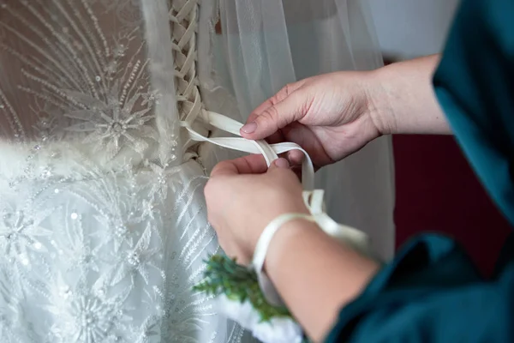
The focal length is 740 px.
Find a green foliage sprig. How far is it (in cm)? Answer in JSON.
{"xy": [237, 285], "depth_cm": 60.7}
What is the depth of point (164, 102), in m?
0.73
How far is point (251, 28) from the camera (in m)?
0.82
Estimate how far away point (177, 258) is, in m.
0.77
